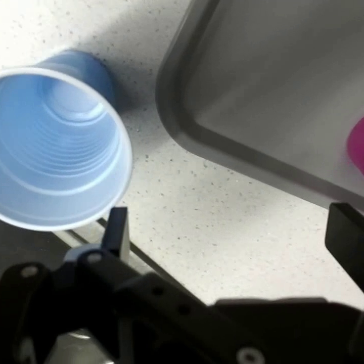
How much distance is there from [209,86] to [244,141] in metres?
0.058

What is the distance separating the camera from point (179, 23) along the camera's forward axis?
0.880ft

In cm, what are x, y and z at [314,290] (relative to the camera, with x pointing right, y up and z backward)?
(14.8, -12.2, -42.5)

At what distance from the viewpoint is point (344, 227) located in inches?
5.85

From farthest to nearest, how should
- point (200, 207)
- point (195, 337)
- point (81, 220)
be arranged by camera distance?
1. point (200, 207)
2. point (81, 220)
3. point (195, 337)

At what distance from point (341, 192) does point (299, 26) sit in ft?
0.518

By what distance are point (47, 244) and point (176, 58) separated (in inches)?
12.39

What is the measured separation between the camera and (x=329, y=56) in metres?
0.289

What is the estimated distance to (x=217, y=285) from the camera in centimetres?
40.6

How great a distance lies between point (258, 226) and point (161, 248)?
0.323 feet

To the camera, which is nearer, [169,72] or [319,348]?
[319,348]

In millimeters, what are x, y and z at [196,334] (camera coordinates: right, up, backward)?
(3, -31, -76)

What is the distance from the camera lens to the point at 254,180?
0.343m

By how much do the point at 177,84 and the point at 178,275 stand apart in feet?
0.677

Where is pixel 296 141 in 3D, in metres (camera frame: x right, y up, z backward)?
(0.098, 0.035, -0.323)

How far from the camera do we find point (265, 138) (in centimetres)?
31.9

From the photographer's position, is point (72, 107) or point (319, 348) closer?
point (319, 348)

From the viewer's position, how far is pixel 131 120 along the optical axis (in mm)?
301

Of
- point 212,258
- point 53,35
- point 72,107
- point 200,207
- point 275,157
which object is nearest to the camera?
point 53,35

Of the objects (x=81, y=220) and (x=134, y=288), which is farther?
(x=81, y=220)

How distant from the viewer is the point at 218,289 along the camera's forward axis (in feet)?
1.345

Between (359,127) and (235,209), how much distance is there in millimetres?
127

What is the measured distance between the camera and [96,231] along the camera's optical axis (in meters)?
0.352
